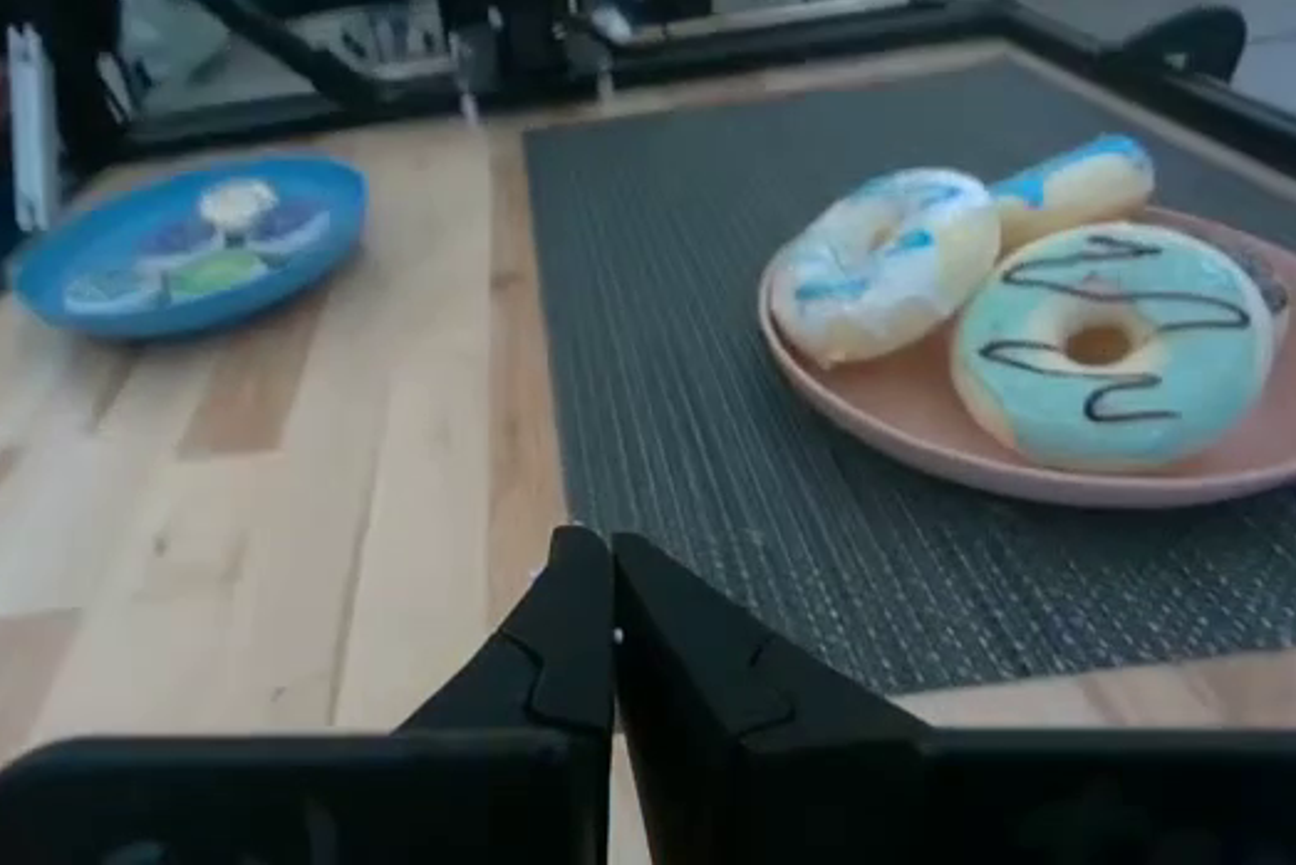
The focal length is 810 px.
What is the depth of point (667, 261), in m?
0.411
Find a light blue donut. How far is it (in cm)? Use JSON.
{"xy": [1131, 415], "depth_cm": 22.9}
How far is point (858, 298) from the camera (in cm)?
27.6
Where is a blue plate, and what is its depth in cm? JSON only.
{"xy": [100, 241], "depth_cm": 49.3}
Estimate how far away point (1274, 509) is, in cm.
24.1
